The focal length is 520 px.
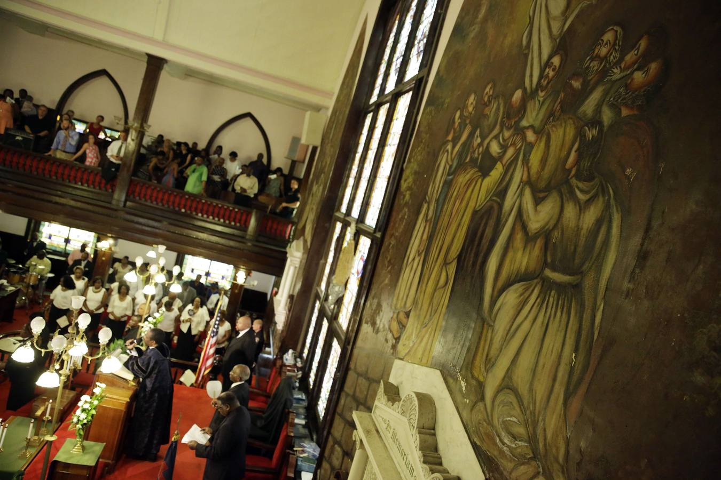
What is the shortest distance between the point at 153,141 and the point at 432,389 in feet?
45.9

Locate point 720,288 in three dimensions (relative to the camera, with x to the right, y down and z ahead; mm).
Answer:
(1051, 141, 1513)

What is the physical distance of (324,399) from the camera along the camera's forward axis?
664cm

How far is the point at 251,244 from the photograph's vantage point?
1269 cm

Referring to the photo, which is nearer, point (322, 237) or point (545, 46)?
point (545, 46)

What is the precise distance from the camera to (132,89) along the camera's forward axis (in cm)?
1550

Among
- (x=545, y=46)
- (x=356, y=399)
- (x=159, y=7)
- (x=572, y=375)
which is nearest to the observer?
(x=572, y=375)

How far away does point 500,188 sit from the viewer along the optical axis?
304cm

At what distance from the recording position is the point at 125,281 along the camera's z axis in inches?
449

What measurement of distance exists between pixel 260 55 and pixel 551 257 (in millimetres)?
12135

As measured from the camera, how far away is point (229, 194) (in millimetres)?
13320

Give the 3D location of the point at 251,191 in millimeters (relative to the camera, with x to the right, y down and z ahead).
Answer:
(-2952, -1327, 14055)

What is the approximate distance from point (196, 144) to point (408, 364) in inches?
495

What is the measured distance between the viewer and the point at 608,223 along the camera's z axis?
79.5 inches

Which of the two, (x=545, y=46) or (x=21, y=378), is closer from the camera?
(x=545, y=46)

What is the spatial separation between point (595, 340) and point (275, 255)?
1128 centimetres

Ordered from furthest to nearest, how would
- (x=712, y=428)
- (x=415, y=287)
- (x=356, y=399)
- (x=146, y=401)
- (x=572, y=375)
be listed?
(x=146, y=401), (x=356, y=399), (x=415, y=287), (x=572, y=375), (x=712, y=428)

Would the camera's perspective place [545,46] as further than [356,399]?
No

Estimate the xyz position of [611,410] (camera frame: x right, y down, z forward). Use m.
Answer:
(0.86, 0.59, 1.78)

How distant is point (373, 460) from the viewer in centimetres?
310

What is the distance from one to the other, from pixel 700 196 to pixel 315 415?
5956 millimetres

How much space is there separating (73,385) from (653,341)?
864cm

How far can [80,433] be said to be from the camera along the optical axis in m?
5.62
